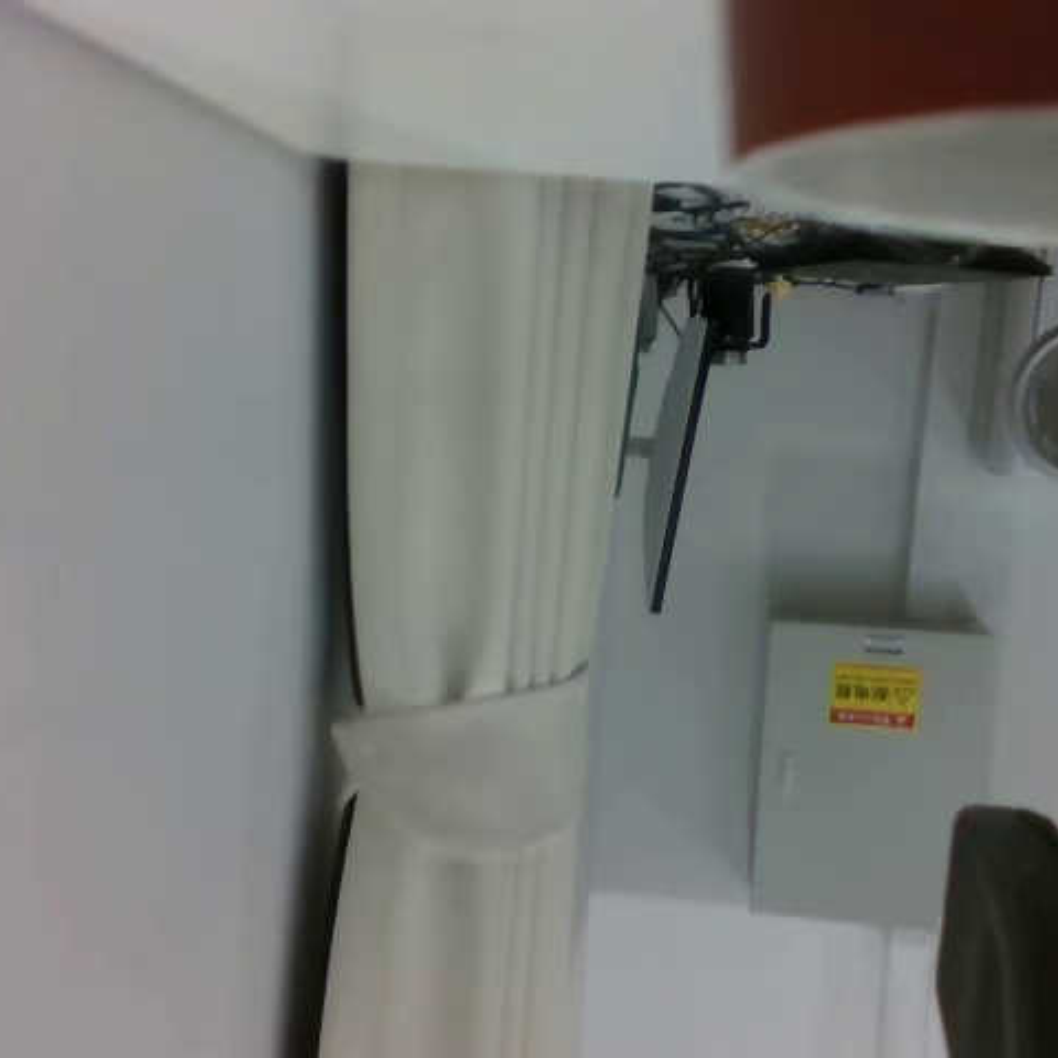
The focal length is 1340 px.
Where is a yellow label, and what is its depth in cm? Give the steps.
Pixel: (876, 695)
Endpoints: (832, 695), (920, 701)
Span in the image = √((920 − 832)² + (701 − 695)²) = 88 px
Physical span ≈ 27.5 cm
Distance from the camera = focal length × physical span ÷ span in the image = 1340 × 27.5 ÷ 88 = 418.8 cm
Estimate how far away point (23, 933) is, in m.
0.56
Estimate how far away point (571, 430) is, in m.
0.97
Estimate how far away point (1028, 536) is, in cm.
411.1
